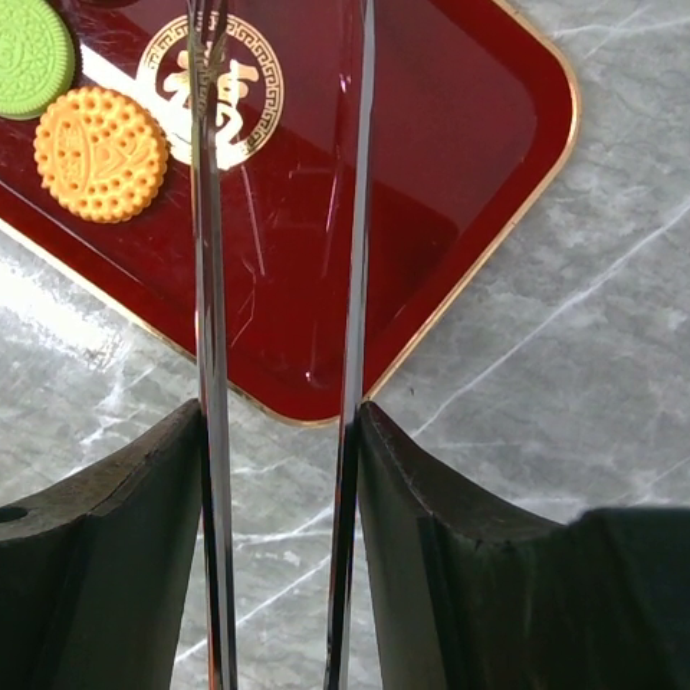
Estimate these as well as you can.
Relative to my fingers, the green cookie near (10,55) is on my left.
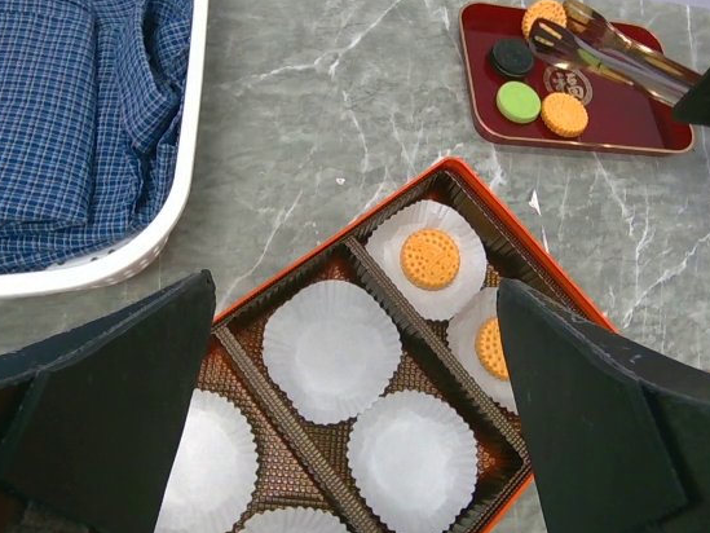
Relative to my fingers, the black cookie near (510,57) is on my right.
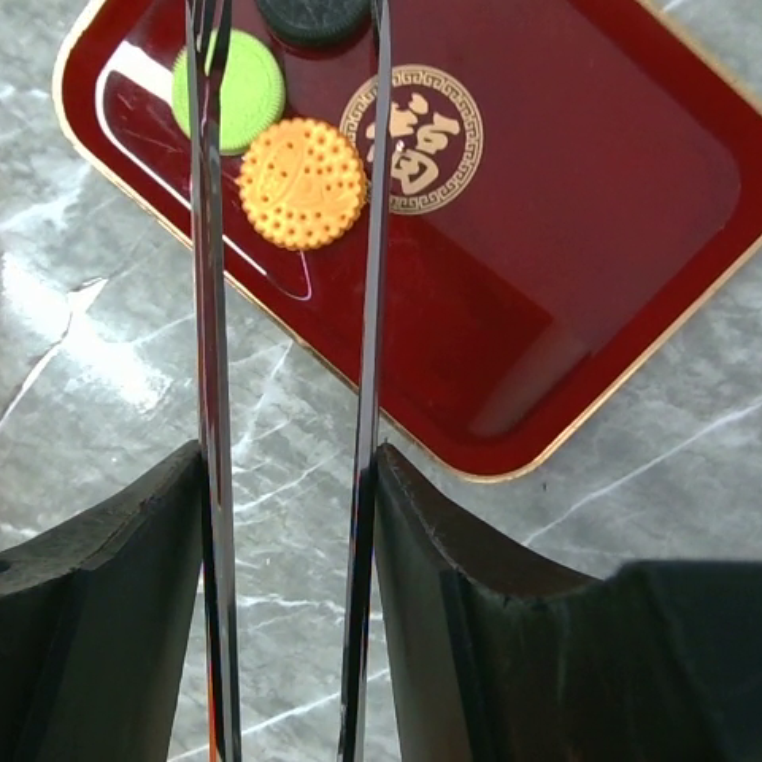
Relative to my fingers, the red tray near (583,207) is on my right.
